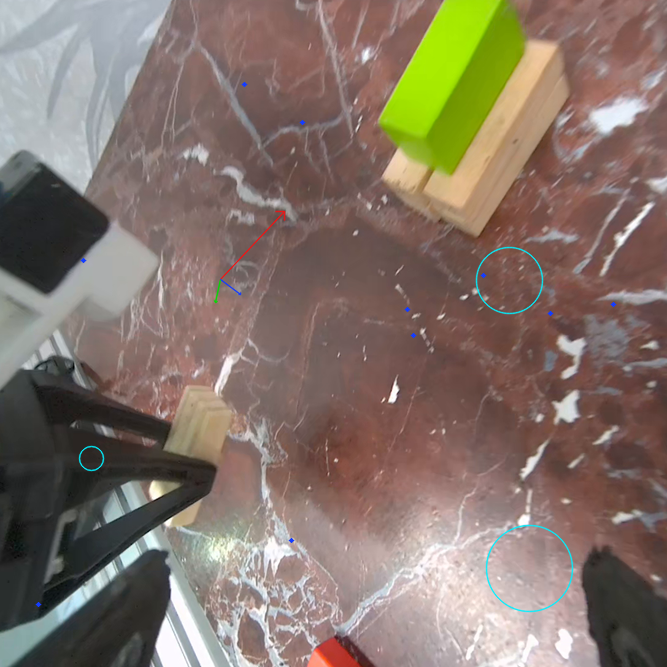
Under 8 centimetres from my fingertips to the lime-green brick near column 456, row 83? No.
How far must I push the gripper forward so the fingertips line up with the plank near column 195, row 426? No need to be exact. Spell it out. Ten centimetres.
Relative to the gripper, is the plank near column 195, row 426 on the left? Yes.
